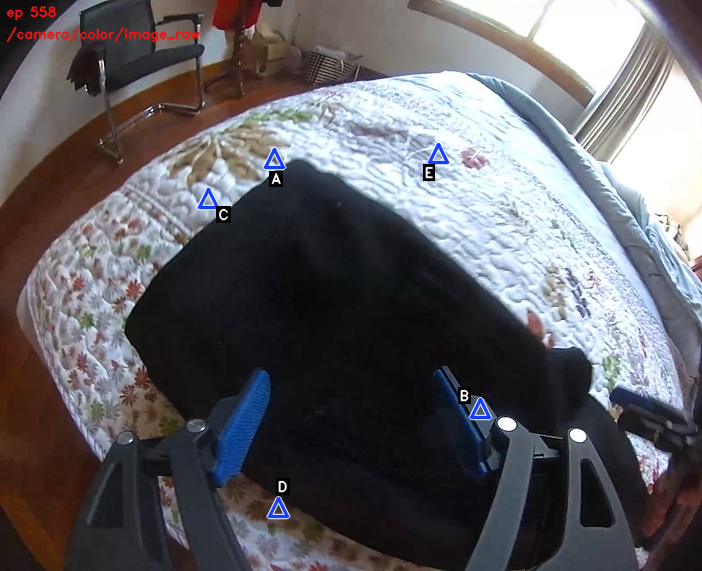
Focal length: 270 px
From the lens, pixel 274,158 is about 216 mm away.
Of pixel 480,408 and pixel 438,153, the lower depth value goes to pixel 480,408.
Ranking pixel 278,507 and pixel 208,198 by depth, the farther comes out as pixel 208,198.
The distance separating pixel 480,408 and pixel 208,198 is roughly 215 mm.
